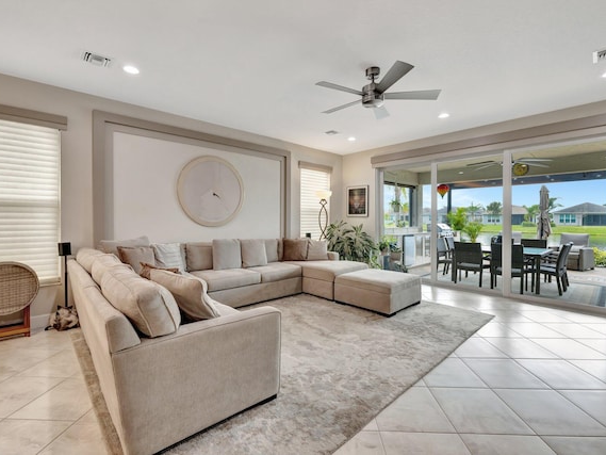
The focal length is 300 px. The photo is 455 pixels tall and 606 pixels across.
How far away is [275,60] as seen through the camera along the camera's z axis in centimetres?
282

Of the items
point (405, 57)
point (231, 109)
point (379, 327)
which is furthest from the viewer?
point (231, 109)

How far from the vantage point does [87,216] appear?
12.1ft

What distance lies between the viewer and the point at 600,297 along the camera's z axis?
13.1 feet

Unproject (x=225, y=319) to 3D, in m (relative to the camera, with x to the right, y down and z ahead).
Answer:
(-0.46, 0.54, 1.82)

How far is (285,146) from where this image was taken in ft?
19.0

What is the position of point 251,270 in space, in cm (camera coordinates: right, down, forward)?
(-74, 62, 444)

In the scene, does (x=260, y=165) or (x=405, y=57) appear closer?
(x=405, y=57)

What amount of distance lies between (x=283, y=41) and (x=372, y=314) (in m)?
3.11

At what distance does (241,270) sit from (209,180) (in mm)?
1495

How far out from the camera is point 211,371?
5.57 feet

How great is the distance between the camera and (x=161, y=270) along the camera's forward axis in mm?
2279

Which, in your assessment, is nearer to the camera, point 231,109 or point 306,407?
point 306,407

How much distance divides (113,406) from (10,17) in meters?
2.84

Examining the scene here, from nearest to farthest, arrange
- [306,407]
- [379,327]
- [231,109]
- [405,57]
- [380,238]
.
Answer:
[306,407], [405,57], [379,327], [231,109], [380,238]

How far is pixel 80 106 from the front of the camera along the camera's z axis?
3.63 meters

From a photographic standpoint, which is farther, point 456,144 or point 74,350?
point 456,144

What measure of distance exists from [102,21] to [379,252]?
5.29 m

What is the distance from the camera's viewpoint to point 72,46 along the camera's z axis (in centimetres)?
266

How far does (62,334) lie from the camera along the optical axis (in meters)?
3.22

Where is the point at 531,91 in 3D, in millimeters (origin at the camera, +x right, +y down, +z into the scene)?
(2636, -1567, 3431)

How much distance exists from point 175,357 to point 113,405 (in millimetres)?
388

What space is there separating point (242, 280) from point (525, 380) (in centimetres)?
313
